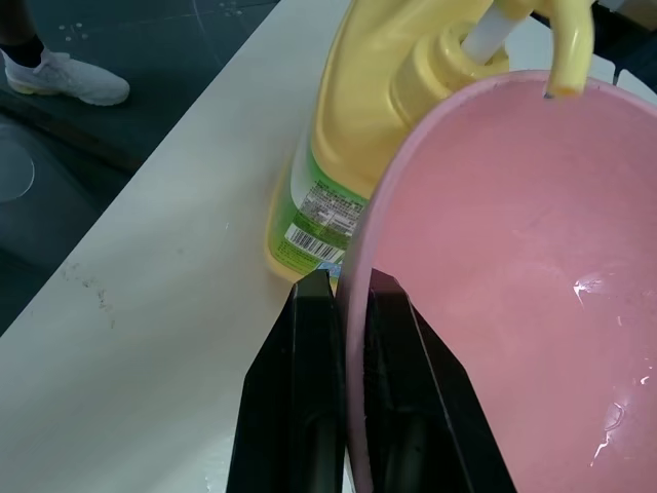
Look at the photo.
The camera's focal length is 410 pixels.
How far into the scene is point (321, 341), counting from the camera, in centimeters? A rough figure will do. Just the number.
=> 6
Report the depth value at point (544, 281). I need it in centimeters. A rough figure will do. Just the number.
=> 15
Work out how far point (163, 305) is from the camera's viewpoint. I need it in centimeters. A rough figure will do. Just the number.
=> 22
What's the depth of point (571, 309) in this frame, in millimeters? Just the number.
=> 149
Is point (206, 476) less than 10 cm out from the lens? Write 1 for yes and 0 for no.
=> 0
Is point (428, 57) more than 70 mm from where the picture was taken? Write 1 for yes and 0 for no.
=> 1
